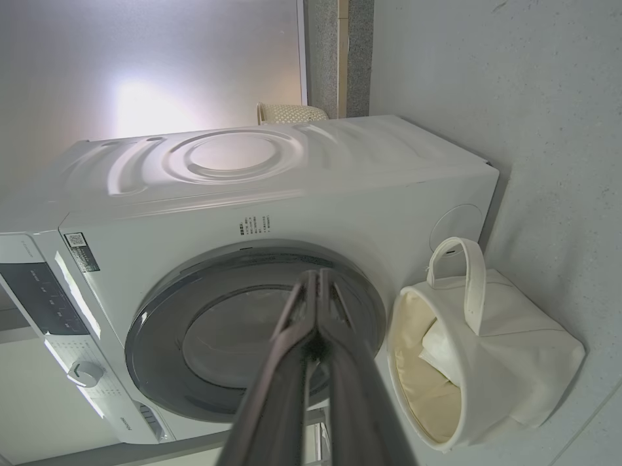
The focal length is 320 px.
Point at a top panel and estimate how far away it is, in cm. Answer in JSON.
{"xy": [229, 154], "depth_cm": 62.7}
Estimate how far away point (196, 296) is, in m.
0.502
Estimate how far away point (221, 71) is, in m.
1.230
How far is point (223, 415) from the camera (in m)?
0.691
